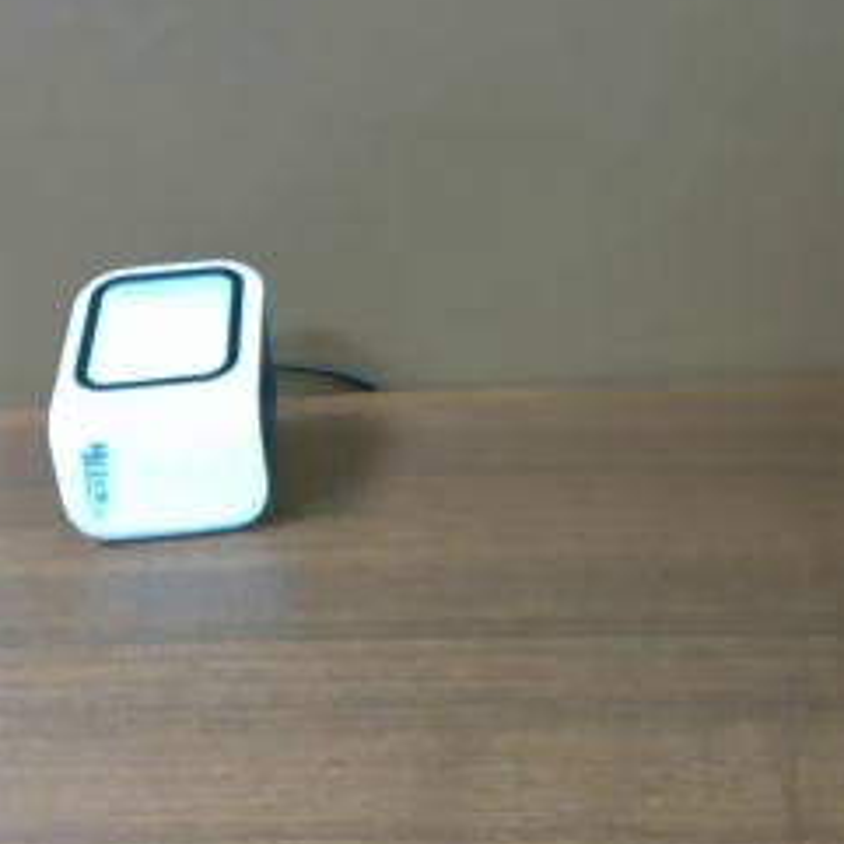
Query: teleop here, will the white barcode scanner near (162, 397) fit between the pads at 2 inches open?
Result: No
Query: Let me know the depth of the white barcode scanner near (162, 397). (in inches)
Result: 19.1 inches
